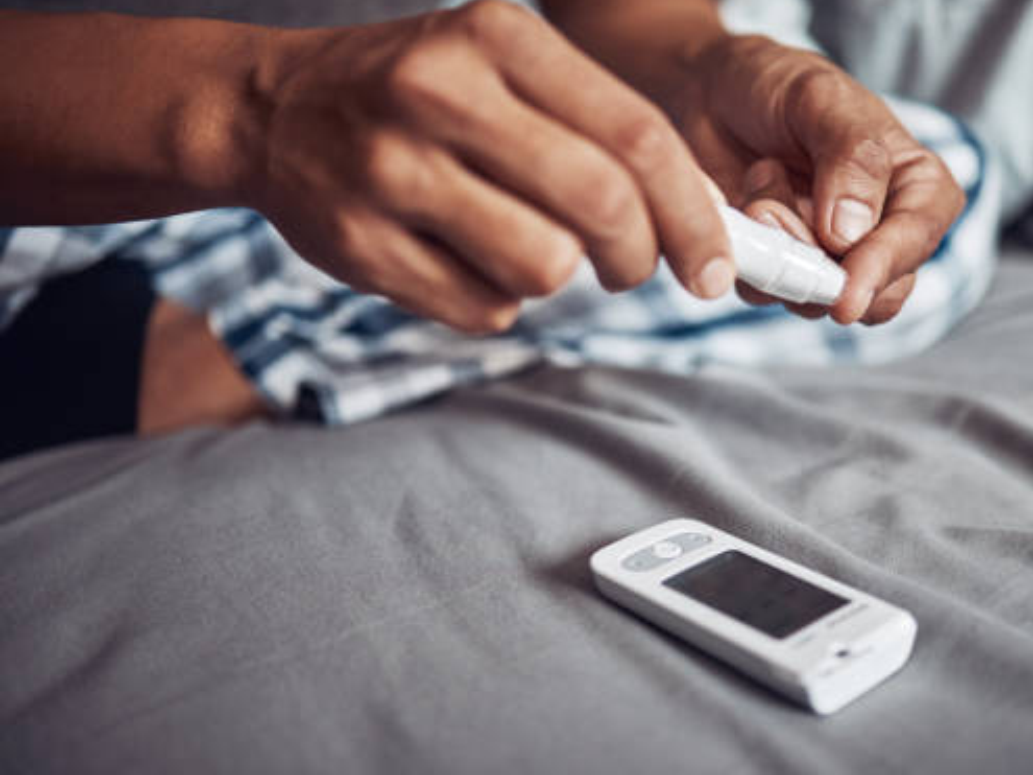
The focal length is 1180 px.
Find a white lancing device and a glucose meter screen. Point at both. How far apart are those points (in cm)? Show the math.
White lancing device: at (779, 260), depth ≈ 35.0 cm
Glucose meter screen: at (756, 594), depth ≈ 32.2 cm
Offset in the image plane ≈ 9.4 cm
Depth offset = 35.0 − 32.2 = 2.8 cm
Distance = √(offset in the image plane² + depth offset²) = √(9.4² + 2.8²) = 9.8 cm
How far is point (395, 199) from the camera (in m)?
0.28
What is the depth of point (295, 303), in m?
0.51
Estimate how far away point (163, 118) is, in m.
0.32
